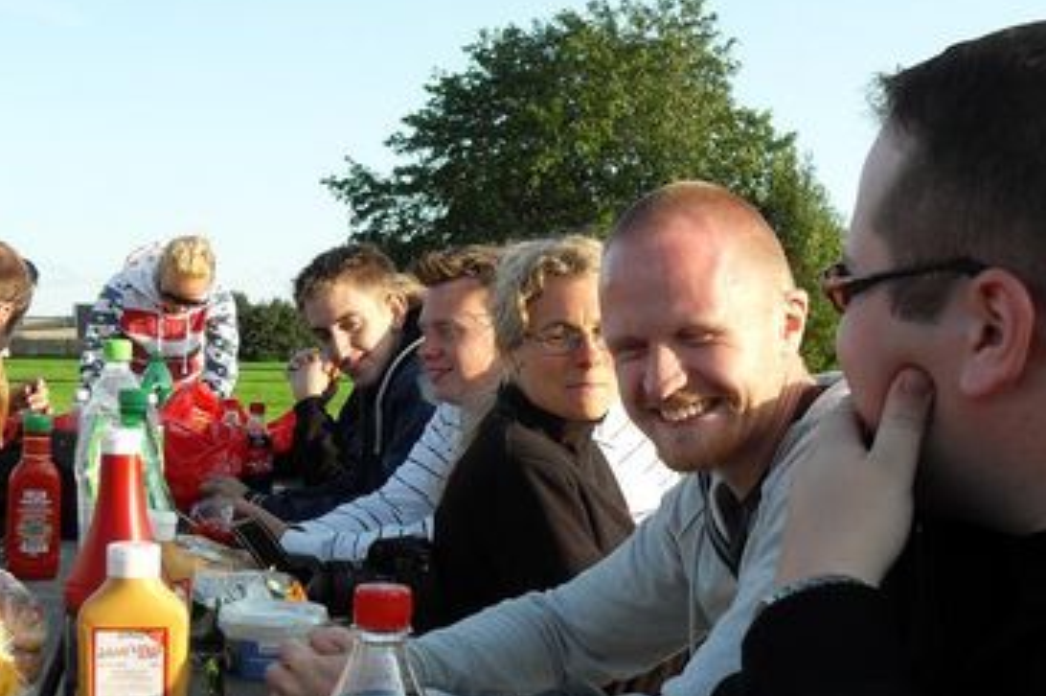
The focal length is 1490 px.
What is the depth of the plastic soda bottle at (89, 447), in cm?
186.0
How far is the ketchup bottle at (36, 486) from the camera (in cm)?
225.0
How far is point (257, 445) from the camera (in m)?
3.167
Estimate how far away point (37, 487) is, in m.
2.220
